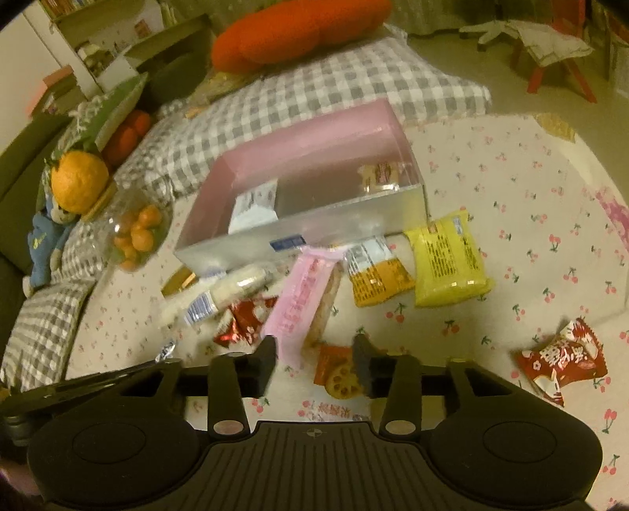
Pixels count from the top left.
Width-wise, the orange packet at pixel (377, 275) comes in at 4 centimeters.
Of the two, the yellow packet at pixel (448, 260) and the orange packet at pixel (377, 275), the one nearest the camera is the yellow packet.
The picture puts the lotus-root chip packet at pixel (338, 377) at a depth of 19 centimeters.
